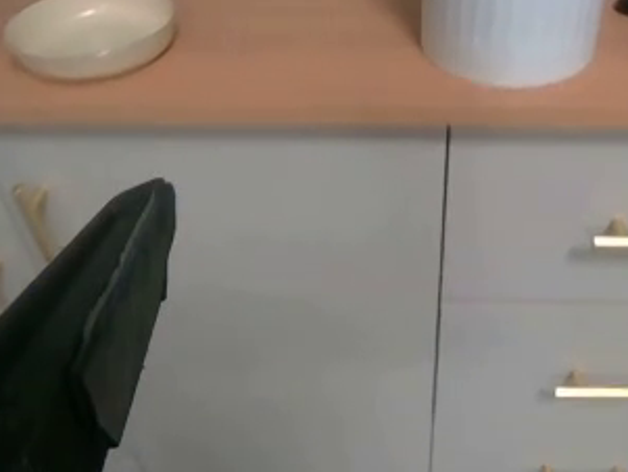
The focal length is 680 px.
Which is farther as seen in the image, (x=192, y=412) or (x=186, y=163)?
(x=192, y=412)

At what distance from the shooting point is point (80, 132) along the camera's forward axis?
21.14 inches

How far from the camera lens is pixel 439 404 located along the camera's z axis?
75.4 cm

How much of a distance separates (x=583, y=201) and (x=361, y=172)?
180 millimetres

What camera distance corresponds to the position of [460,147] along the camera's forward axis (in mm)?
507

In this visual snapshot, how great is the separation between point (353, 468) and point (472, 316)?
33.9 cm

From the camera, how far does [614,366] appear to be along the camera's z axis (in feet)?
2.229

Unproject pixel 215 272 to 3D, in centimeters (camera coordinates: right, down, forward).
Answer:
(-8.7, 3.3, 64.0)

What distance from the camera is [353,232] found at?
58.4 centimetres

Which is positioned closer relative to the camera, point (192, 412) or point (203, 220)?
point (203, 220)

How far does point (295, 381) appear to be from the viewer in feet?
2.465

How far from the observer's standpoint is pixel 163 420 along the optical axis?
2.795ft

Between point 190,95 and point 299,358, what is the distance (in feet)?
1.070

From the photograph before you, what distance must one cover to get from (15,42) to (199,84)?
159 millimetres

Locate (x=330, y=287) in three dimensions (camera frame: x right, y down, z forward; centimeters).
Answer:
(1.7, 4.7, 63.6)

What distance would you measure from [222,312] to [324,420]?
8.36 inches

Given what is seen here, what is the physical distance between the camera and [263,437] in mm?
851

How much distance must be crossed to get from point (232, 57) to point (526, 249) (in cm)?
29.1

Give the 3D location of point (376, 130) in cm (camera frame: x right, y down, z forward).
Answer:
(4.7, -7.8, 50.4)

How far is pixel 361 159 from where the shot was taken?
52.6cm
